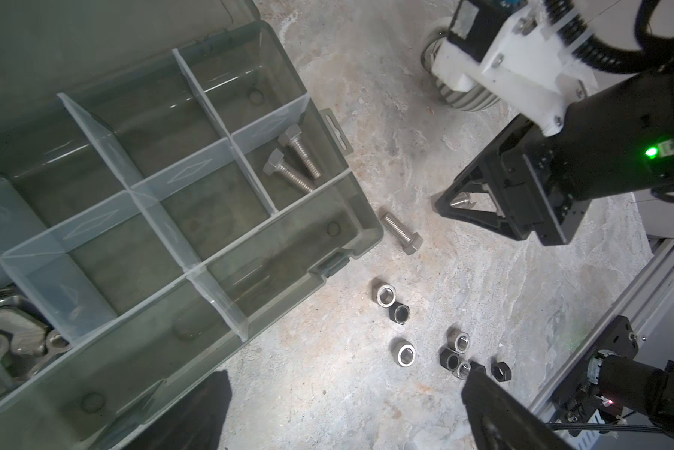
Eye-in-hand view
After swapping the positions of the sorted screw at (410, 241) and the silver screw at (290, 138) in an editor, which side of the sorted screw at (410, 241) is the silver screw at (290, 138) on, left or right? right
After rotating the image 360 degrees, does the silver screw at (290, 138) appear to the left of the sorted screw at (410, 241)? yes
